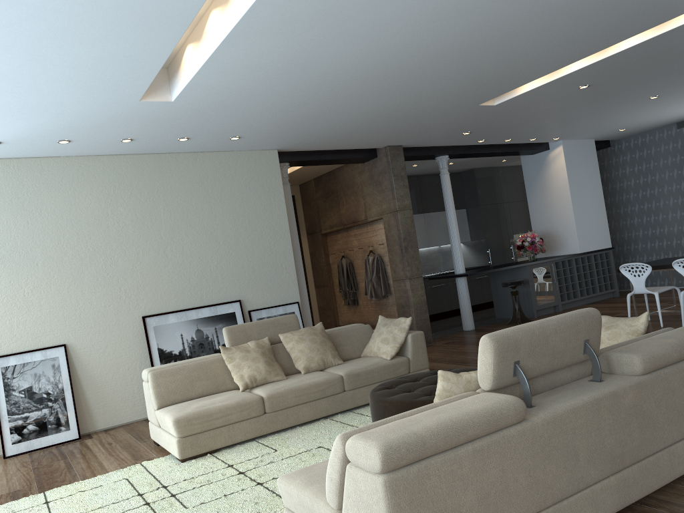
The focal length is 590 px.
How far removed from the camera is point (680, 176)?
10734 millimetres

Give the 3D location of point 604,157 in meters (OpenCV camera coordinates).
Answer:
(5.31, -1.99, 11.97)

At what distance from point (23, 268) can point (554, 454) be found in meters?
5.60

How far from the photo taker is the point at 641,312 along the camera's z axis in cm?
874

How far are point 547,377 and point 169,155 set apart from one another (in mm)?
5423

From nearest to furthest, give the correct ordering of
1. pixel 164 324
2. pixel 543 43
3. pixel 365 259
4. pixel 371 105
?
pixel 543 43
pixel 371 105
pixel 164 324
pixel 365 259

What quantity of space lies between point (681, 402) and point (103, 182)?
5.90 m

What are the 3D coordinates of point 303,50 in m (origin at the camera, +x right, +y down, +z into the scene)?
(-0.29, -1.55, 4.45)

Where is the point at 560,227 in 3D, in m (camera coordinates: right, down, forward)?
(4.02, -0.54, 10.92)

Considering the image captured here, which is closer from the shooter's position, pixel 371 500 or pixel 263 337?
pixel 371 500

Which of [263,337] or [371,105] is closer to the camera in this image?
[263,337]

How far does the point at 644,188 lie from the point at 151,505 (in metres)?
10.7

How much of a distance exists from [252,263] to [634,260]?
319 inches

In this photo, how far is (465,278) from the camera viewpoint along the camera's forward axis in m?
9.73

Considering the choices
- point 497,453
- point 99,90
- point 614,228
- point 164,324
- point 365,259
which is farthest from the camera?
point 614,228

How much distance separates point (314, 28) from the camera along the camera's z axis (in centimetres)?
408

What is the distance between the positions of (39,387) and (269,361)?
249 centimetres

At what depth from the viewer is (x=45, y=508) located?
4060 millimetres

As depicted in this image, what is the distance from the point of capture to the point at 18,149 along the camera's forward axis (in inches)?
232

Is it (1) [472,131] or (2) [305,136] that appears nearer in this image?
(2) [305,136]

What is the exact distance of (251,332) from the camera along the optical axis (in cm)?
577

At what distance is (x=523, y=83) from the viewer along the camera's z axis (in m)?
6.36

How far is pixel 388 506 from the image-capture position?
2.09 metres
